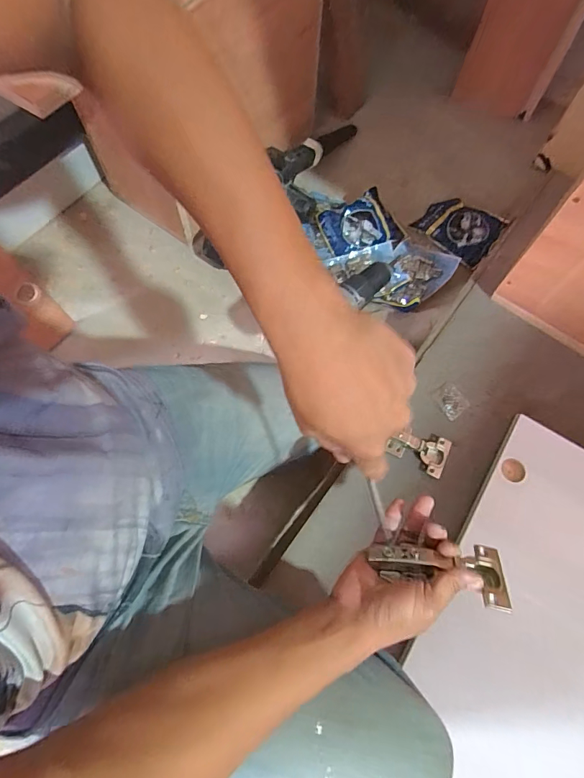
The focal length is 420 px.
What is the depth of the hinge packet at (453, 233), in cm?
89.6
